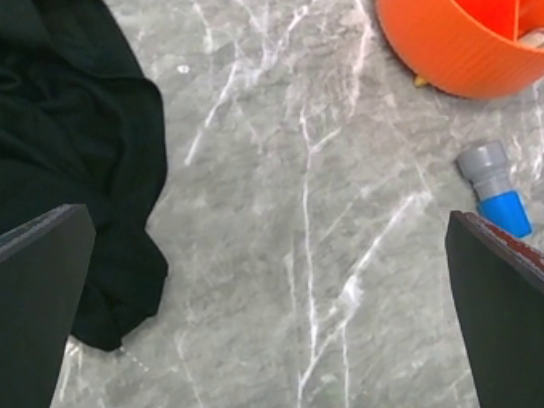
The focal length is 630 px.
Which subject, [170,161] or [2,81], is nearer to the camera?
[2,81]

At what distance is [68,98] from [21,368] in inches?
10.90

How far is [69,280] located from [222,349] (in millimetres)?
243

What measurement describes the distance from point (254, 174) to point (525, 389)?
0.313 metres

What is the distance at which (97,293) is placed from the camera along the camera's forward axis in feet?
1.039

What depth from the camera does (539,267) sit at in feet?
0.342

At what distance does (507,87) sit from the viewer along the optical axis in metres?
0.426

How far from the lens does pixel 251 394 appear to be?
37.0 cm

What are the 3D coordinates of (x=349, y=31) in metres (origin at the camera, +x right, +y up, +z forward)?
(0.057, 0.128, 0.456)

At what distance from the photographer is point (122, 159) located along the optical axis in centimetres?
36.9

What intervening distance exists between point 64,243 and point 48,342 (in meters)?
0.021

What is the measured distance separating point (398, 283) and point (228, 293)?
0.367ft

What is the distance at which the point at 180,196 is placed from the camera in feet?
1.281

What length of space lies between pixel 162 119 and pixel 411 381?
0.737 feet

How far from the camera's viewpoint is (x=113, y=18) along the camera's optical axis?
1.335 feet

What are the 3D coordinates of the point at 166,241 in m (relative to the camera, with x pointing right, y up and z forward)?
(-0.063, -0.022, 0.381)

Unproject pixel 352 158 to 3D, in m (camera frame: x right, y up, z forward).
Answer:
(0.055, 0.032, 0.428)

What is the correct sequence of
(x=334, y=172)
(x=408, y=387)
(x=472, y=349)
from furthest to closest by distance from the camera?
1. (x=334, y=172)
2. (x=408, y=387)
3. (x=472, y=349)

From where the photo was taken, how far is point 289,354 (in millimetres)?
381

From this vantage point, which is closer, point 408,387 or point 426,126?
point 408,387

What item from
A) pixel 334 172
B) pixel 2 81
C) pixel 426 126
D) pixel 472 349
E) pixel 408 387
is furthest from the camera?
pixel 426 126

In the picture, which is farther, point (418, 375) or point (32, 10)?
point (418, 375)

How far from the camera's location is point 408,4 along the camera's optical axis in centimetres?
40.1
